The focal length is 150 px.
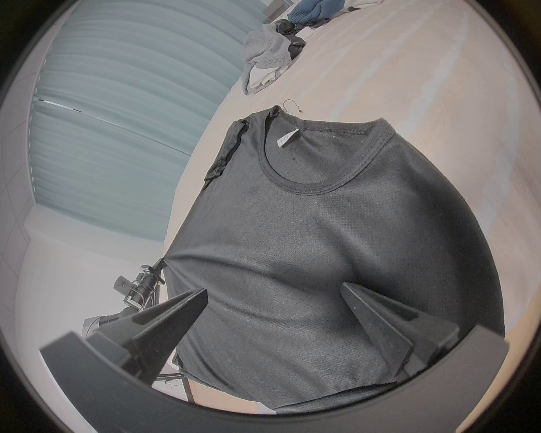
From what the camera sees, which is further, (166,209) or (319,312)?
(166,209)

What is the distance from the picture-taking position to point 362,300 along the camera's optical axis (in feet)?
0.20

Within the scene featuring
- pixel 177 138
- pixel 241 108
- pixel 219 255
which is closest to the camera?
pixel 219 255

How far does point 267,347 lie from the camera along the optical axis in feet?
0.34

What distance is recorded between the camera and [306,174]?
13.0 centimetres

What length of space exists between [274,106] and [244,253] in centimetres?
22.7

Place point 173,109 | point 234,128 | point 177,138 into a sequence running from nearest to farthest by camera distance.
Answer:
point 234,128, point 173,109, point 177,138

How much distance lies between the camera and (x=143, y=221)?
5.920 ft

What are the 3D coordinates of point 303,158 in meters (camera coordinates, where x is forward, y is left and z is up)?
(0.138, -0.034, 0.058)

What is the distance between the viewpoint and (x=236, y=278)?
0.16m

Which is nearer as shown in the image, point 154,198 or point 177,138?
point 177,138

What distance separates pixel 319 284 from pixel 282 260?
0.04 metres

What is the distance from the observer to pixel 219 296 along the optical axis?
175 mm

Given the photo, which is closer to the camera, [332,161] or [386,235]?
[386,235]

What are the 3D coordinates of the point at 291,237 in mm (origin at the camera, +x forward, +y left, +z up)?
(123, -18, -18)

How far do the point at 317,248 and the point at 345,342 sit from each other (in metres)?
0.07

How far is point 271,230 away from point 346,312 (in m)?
0.10

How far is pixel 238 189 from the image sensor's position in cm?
22.5

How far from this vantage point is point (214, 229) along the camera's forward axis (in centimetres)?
24.9

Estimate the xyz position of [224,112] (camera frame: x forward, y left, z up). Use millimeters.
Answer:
(576, 210, 482)

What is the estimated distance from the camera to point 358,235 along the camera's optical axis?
0.08m

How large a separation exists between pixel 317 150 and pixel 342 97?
0.08 m

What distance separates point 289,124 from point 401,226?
0.17m
